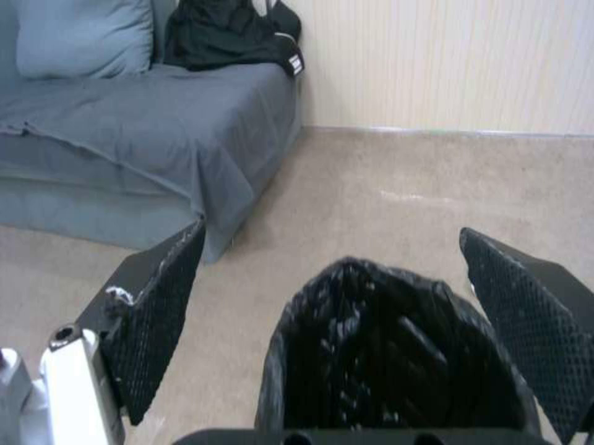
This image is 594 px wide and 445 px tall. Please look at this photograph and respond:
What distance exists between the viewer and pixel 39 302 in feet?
2.657

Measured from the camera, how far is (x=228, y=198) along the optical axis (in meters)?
0.730

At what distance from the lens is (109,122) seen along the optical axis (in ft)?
2.488

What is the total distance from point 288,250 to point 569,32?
1.060 m

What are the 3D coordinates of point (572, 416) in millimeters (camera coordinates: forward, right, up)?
(74, 67, -34)

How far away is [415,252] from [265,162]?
47.6cm

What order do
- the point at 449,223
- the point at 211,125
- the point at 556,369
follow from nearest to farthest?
the point at 556,369 → the point at 211,125 → the point at 449,223

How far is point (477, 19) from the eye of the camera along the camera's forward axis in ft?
3.429

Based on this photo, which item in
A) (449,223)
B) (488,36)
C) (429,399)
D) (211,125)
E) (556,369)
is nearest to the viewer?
(556,369)

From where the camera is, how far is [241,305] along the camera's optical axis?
0.731 meters

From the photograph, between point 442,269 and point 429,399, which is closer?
point 429,399

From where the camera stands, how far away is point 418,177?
102.3 centimetres

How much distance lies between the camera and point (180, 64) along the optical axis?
1127mm

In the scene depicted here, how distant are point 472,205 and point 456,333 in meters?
0.668

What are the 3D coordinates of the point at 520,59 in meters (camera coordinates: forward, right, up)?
(1.056, 0.779, 0.441)

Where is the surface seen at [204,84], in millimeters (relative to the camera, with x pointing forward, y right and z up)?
(924, -282, 326)

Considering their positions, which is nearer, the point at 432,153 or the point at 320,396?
the point at 320,396

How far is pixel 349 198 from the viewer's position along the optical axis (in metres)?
0.981

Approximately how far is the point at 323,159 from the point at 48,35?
1136 mm

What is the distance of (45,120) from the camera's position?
0.815 meters

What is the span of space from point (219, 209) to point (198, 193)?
0.213 ft

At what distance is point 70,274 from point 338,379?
86.0cm

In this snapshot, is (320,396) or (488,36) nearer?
(320,396)
